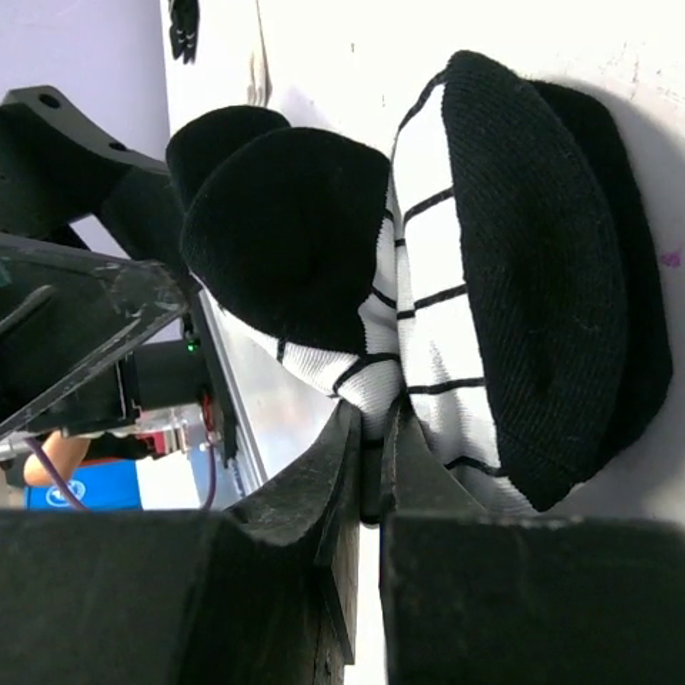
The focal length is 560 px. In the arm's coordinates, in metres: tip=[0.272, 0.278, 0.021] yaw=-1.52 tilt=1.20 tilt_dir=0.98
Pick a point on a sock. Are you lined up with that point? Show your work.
Sock: pixel (288, 234)
Where the gripper would land if lowered vertically: (414, 402)
Offset right in the picture ≈ 0.004 m
Offset up in the picture ≈ 0.047 m
Picture right, in the arm's axes = (cos(yaw), sin(yaw)) = (cos(-1.52), sin(-1.52)) = (0.051, -0.999)
Picture up, in the arm's axes = (-sin(yaw), cos(yaw)) = (0.999, 0.051)
Move = offset right × picture right + offset up × picture up = 0.004 × (0.051, -0.999) + 0.047 × (0.999, 0.051) = (0.047, -0.002) m
New position = tip + move = (0.272, 0.278) + (0.047, -0.002) = (0.319, 0.276) m
Distance to move = √(0.047² + (-0.002)²) = 0.047 m
Lined up (within 0.02 m)? 0.047 ≥ 0.02, so no
